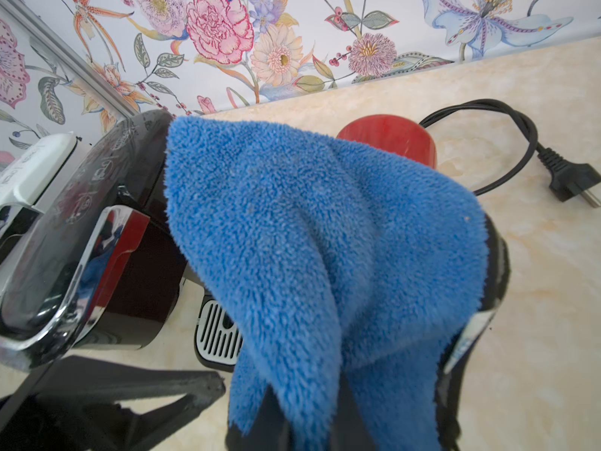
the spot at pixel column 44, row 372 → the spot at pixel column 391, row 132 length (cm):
22.1
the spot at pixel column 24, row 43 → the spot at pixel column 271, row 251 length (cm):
90.5
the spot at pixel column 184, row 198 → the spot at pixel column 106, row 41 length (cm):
78.0
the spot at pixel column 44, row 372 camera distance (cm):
12.1
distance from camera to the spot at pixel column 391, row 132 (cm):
16.6
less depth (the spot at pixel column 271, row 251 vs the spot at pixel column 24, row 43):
spot at pixel column 271, row 251
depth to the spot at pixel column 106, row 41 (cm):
59.6
